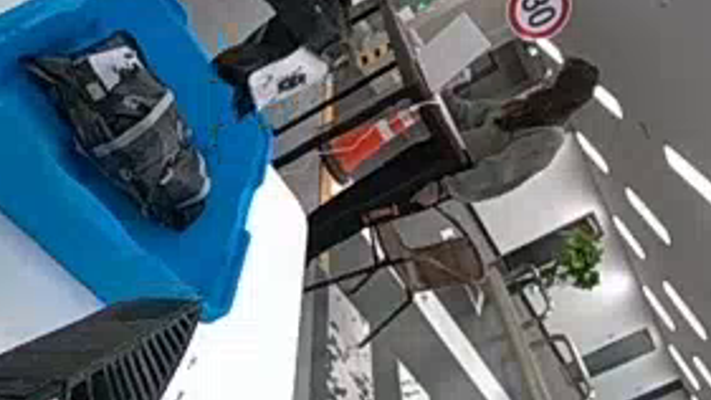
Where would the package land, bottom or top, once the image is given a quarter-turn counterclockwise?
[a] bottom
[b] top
a
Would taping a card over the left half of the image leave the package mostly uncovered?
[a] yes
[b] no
b
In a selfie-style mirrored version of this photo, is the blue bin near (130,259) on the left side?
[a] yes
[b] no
b
